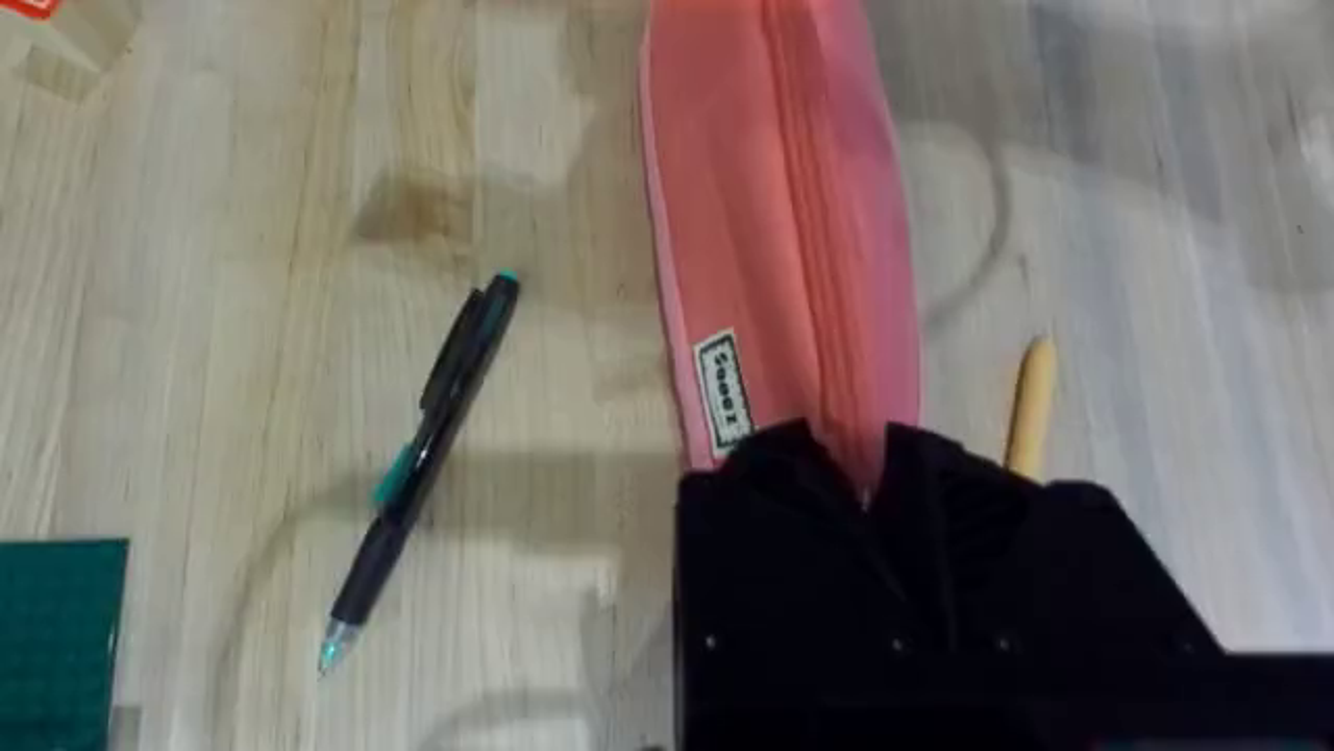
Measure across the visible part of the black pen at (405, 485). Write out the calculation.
True span ~ 14.7 cm
Edges: (319, 670), (506, 271)
Span in the image = sqrt((506 - 319)**2 + (670 - 271)**2) = 441 px
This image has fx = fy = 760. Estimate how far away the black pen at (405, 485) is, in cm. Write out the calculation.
Distance from the camera = focal length * true span / span in the image = 760 * 14.7 / 441 = 25.3 cm
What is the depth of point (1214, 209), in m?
0.305
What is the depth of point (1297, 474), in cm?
28.3
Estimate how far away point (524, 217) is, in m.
0.287
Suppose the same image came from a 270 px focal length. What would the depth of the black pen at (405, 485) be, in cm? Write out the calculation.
Distance from the camera = focal length * true span / span in the image = 270 * 14.7 / 441 = 9.0 cm
